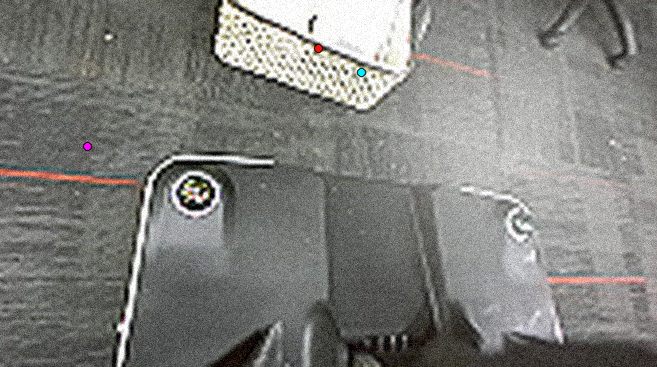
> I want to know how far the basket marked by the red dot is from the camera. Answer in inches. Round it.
The basket marked by the red dot sits about 27 inches away.
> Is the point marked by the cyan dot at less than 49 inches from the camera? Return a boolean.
true
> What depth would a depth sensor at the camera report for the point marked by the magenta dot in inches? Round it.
25 inches, roughly.
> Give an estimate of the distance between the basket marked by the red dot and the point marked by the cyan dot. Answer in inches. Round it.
roughly 4 inches
